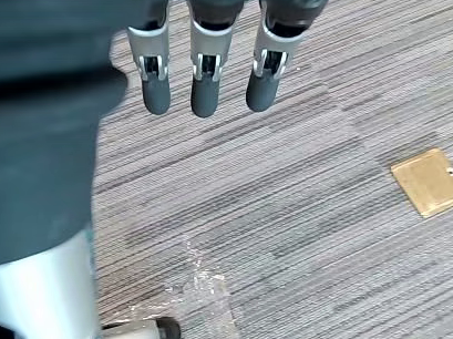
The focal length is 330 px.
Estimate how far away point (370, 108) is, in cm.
78.7
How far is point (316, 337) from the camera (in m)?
0.639
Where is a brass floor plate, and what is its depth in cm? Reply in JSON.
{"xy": [432, 182], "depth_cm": 72.4}
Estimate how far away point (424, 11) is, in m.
0.875
